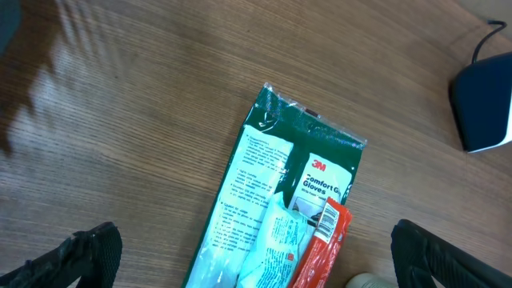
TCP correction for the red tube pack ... Right 2.0 in; down 4.3 in
